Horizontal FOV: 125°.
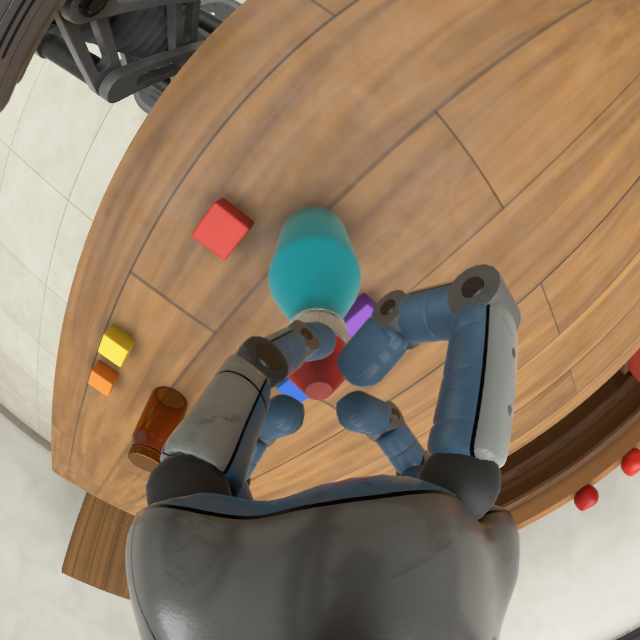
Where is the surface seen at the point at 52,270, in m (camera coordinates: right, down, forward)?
(-1.499, -0.277, 1.147)

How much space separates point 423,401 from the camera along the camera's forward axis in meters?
0.462

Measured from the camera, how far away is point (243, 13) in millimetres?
164

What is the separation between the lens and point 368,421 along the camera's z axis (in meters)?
0.102

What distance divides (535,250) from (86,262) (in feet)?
1.971

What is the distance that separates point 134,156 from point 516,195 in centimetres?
43.6

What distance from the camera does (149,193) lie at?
0.264 meters

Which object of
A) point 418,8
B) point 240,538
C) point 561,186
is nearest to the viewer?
point 240,538

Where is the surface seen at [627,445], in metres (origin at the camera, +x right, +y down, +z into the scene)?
(1.716, 0.700, 0.874)

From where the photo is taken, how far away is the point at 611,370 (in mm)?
477

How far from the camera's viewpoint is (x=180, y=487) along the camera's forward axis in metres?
0.038

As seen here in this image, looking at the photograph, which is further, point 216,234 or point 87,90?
point 87,90

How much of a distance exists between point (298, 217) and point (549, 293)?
383 mm

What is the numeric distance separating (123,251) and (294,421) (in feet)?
1.075

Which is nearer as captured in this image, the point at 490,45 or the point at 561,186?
the point at 490,45

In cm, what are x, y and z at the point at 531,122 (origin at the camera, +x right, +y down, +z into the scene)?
(24.3, -22.7, 22.1)

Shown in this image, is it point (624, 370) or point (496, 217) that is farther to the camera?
point (624, 370)

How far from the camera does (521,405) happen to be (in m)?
0.499

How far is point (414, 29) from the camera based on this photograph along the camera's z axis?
0.578 ft

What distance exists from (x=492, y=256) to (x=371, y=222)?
0.539 feet

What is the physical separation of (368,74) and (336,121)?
60 millimetres

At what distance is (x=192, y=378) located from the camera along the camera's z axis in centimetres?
41.7

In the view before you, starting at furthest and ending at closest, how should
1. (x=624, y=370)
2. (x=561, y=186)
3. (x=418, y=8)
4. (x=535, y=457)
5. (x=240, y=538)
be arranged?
(x=535, y=457), (x=624, y=370), (x=561, y=186), (x=418, y=8), (x=240, y=538)
